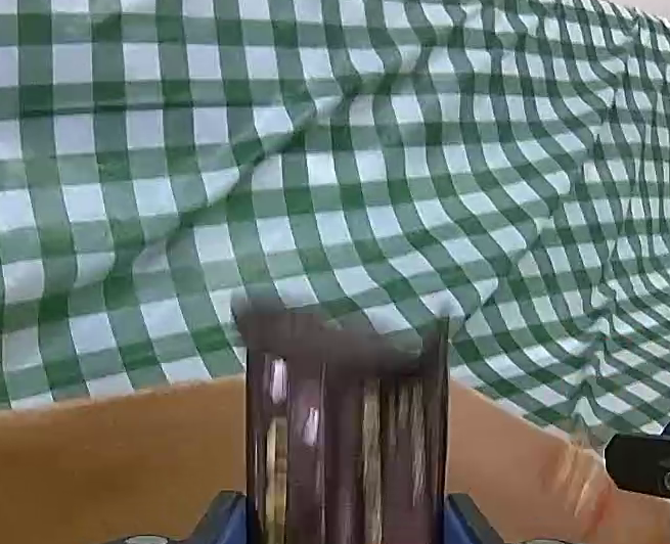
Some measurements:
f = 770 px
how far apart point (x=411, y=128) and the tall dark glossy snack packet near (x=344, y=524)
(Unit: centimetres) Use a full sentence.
The segment joining point (x=411, y=128) and the tall dark glossy snack packet near (x=344, y=524) has a length of 70.5 centimetres.
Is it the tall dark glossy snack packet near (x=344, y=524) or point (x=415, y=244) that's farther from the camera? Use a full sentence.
Between point (x=415, y=244) and the tall dark glossy snack packet near (x=344, y=524), the one that lies farther from the camera is point (x=415, y=244).
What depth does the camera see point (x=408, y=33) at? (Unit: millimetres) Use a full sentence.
Along the camera's viewing axis, point (x=408, y=33) is 801 millimetres out.
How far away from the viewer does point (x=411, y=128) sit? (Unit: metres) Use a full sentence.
The camera sees point (x=411, y=128) at a depth of 0.797 metres.
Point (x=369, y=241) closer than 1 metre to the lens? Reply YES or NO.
YES
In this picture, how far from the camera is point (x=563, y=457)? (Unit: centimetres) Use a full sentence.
Looking through the camera, point (x=563, y=457) is about 36.6 centimetres away.
